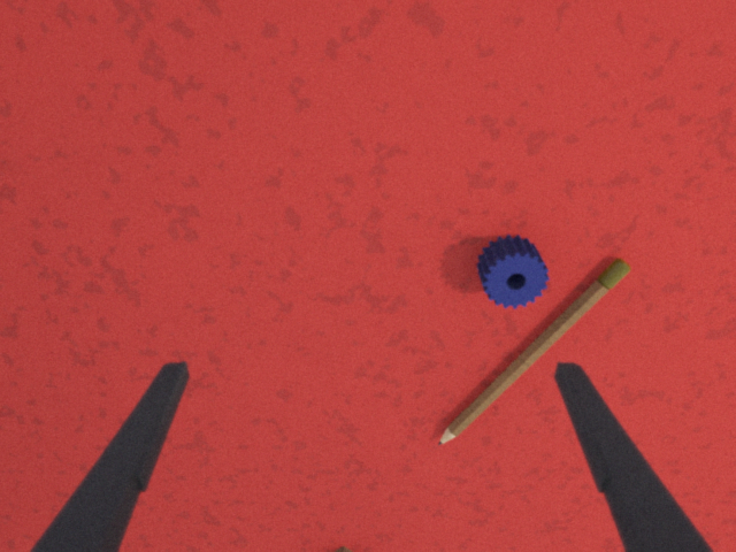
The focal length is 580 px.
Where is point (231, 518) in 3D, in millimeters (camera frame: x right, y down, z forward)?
(-83, 147, 352)

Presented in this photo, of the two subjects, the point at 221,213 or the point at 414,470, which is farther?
the point at 414,470

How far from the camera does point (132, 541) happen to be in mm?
363

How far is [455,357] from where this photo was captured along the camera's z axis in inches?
11.45

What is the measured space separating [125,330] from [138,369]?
24 millimetres

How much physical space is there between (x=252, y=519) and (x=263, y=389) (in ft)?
0.344

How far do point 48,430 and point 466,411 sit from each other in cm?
22.5

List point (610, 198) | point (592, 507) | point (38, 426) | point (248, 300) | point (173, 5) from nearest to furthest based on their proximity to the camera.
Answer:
point (173, 5), point (610, 198), point (248, 300), point (38, 426), point (592, 507)

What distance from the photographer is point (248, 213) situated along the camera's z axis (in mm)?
250

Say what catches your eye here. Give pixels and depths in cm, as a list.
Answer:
- pencil (539, 346): 27.9 cm
- gear (508, 262): 24.4 cm

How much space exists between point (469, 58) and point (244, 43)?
84 millimetres

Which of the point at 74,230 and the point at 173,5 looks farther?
the point at 74,230

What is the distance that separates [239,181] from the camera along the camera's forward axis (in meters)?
0.243

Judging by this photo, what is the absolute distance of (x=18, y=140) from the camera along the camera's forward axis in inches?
9.18

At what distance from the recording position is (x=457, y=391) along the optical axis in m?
0.302

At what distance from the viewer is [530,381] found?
0.299 meters

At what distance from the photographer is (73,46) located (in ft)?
0.707

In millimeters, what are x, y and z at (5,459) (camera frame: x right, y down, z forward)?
(-203, 103, 325)
